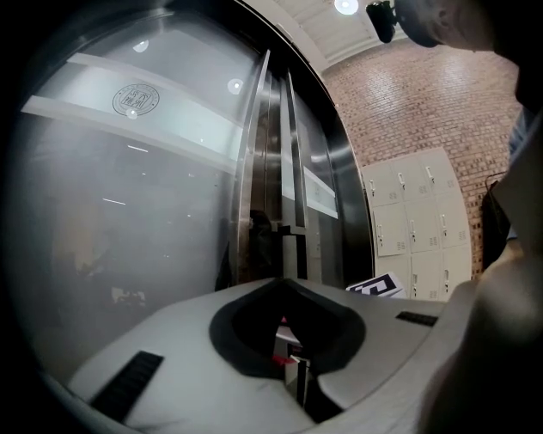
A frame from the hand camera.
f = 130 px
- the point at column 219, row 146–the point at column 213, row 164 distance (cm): 6.5
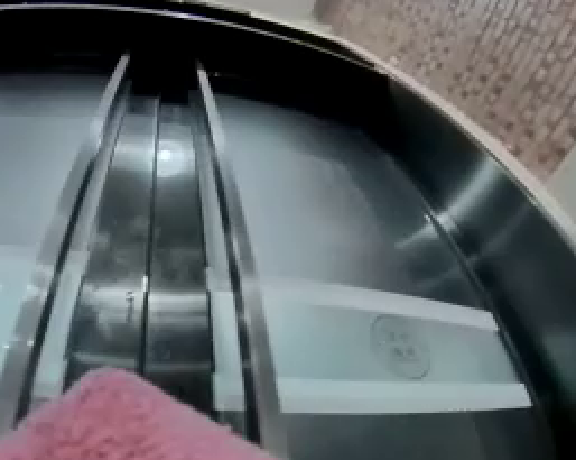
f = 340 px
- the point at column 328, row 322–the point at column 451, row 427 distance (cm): 26.3
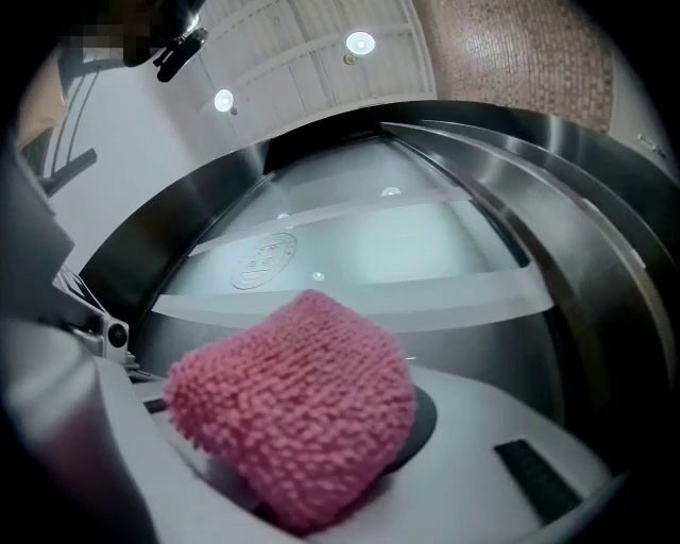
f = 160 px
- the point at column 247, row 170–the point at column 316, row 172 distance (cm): 53.4
